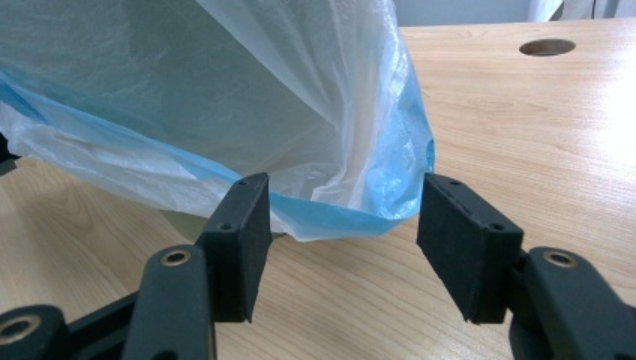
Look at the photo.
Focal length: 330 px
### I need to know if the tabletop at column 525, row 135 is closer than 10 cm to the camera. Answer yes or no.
no

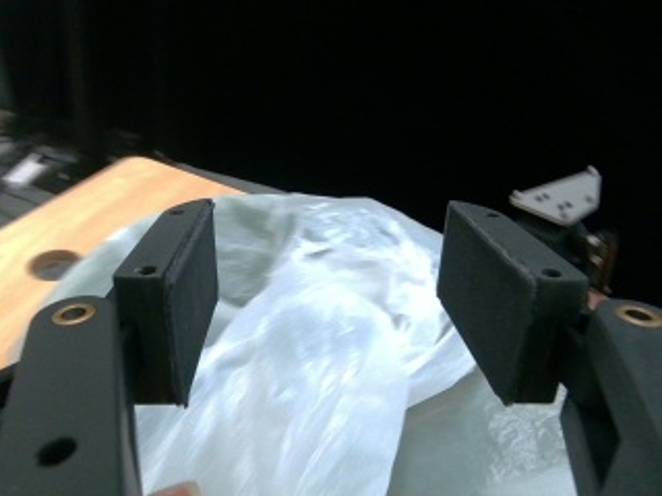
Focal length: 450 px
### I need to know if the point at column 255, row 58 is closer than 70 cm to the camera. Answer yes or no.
no

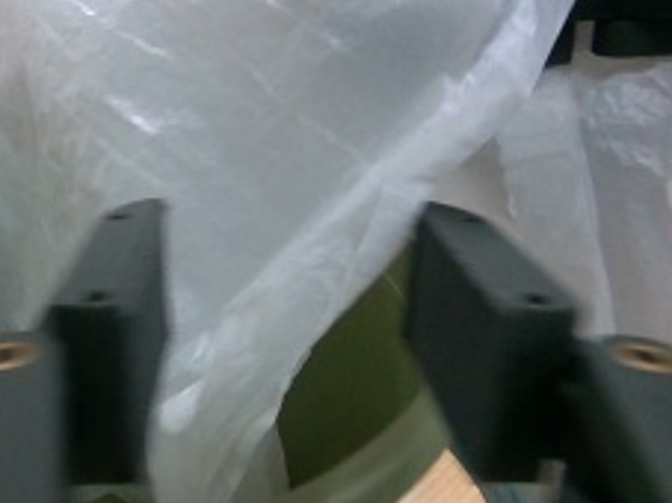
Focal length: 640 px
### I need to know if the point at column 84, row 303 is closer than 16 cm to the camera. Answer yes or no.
yes

